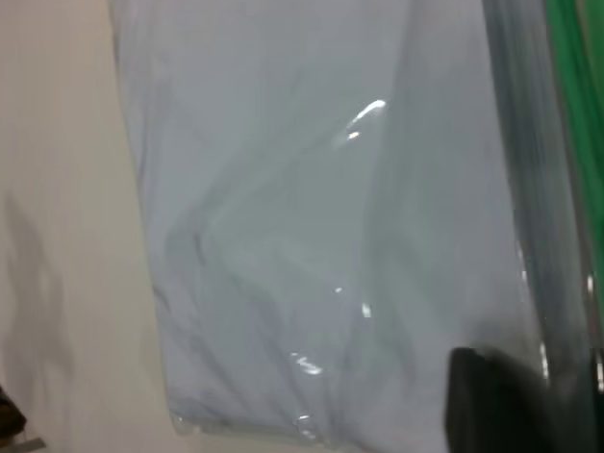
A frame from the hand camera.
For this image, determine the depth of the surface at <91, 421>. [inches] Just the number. 15.1
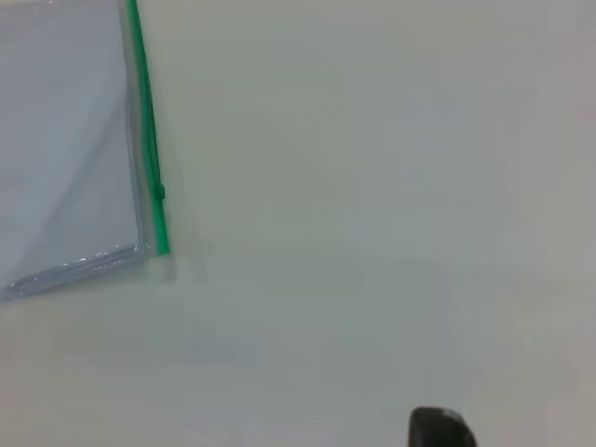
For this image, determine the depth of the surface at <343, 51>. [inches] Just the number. 26.4
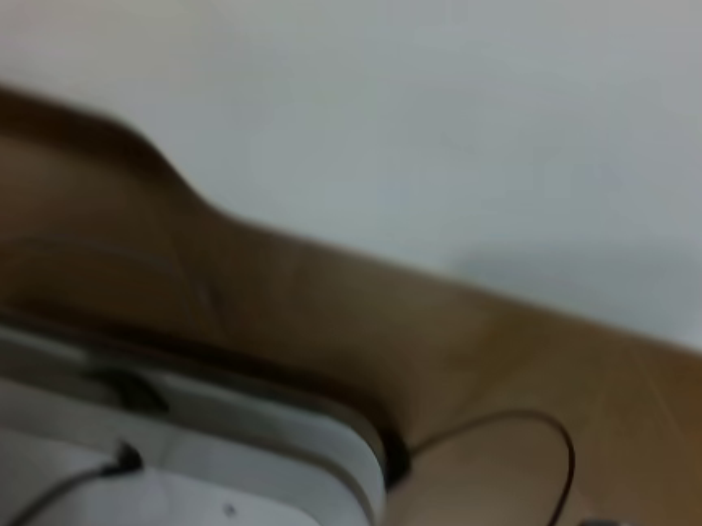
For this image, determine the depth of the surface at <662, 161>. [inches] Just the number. 15.5
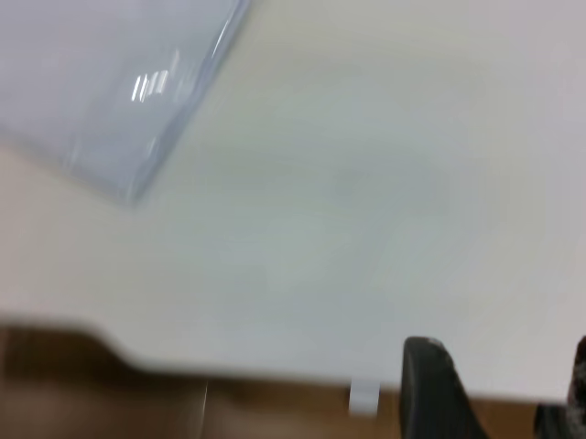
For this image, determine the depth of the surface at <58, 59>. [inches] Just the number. 19.6
